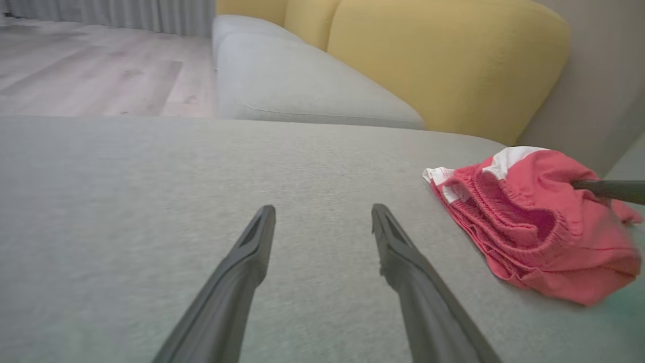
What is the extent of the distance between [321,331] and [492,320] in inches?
5.05

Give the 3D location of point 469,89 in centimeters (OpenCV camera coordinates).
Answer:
(39.6, -27.4, 65.0)

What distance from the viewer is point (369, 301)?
0.537ft

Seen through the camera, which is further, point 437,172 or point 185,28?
point 185,28

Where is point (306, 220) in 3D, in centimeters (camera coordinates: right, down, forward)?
(-1.3, 2.4, 20.6)

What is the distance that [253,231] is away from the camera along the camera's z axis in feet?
0.30

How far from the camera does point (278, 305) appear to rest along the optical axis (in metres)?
0.15

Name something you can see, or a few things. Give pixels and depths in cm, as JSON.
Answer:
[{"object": "garment", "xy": [528, 222], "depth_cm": 21.0}]

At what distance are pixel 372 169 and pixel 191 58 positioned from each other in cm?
240.7

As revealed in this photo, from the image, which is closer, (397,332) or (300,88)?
(397,332)

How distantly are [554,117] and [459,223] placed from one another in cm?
78.5

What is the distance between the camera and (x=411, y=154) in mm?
361

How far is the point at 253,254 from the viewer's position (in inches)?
3.03

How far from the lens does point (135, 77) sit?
4.806ft

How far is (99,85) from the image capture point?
4.165 feet

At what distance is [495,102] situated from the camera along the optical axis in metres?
0.65

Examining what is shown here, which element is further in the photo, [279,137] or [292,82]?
[292,82]

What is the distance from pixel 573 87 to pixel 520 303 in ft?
2.74
